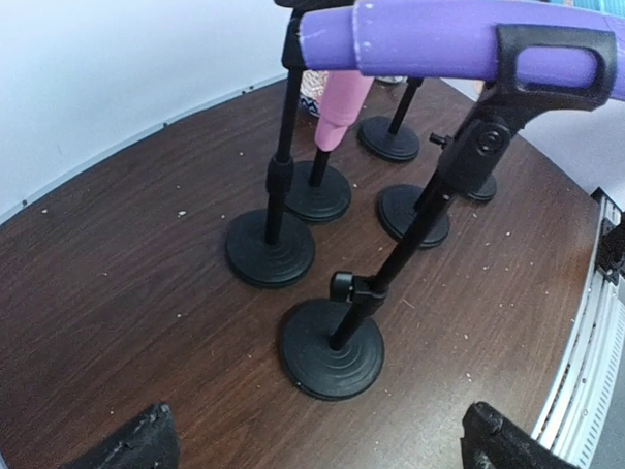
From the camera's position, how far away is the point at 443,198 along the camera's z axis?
0.533 feet

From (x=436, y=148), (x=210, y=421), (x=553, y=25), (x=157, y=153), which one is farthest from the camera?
(x=436, y=148)

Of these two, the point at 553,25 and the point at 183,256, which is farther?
the point at 183,256

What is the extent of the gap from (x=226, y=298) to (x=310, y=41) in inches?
12.35

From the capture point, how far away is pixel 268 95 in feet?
2.030

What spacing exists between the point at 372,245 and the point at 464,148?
326mm

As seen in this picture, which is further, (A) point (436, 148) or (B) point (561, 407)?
(A) point (436, 148)

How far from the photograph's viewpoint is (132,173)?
0.460m

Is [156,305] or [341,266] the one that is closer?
[156,305]

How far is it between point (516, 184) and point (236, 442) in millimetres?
648

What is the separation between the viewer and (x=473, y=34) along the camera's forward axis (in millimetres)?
93

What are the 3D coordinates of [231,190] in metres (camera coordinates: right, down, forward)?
(-0.111, -0.061, 0.469)

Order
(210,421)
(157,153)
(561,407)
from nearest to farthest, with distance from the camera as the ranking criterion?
(210,421), (561,407), (157,153)

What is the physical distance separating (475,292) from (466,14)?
1.370ft

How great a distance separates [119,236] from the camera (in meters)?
0.397

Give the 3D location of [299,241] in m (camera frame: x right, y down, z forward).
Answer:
(-0.016, 0.008, 0.418)

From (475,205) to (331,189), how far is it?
0.845ft

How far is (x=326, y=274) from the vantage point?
418 mm

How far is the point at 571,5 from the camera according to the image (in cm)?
19.1

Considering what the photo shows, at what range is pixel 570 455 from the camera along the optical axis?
1.016ft

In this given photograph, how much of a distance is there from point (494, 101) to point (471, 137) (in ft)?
0.066

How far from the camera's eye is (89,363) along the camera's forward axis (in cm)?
30.3

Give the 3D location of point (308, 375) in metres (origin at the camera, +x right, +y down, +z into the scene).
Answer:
(-0.004, 0.140, 0.328)
